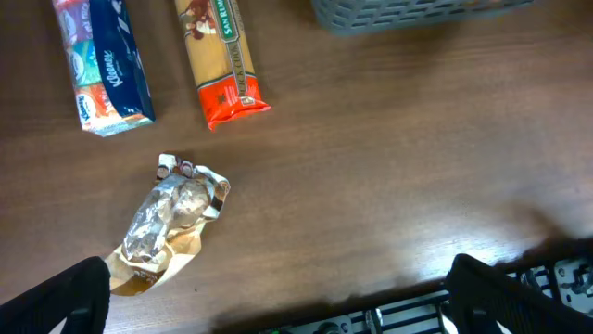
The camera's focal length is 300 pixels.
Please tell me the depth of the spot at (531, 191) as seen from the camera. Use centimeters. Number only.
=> 46.0
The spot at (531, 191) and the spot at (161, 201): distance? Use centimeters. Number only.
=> 53.6
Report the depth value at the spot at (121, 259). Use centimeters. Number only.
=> 39.2
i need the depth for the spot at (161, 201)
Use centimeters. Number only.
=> 36.8
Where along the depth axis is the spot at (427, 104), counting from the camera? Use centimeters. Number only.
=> 45.6
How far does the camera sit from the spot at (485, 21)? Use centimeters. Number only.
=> 47.6
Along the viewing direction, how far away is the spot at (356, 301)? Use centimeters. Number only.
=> 42.4
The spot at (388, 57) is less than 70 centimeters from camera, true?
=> Yes.
